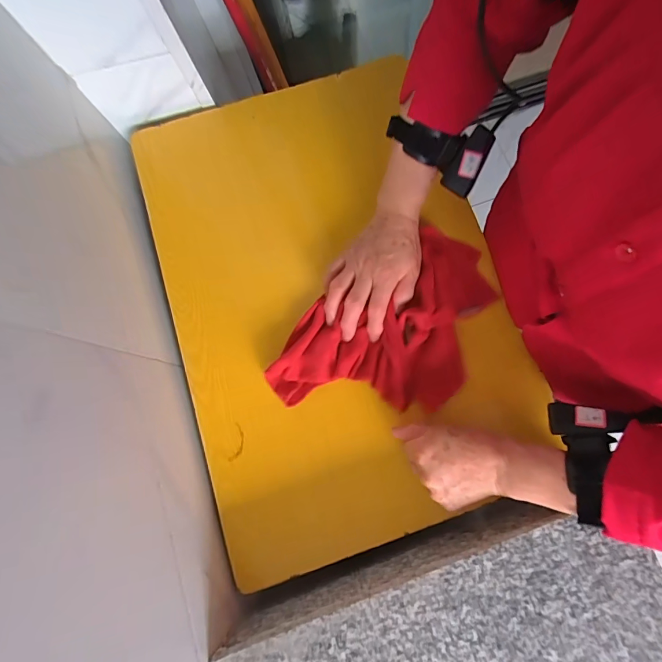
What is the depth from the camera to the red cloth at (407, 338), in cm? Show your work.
Opposite edges: (276, 395), (479, 251)
Actual span across the line of sight ≈ 29.0 cm
Apparent span = √((479 − 276)² + (395 − 251)²) = 249 px
Focal length ≈ 390 px
Distance from the camera = focal length × actual span / apparent span = 390 × 29.0 / 249 = 45.4 cm
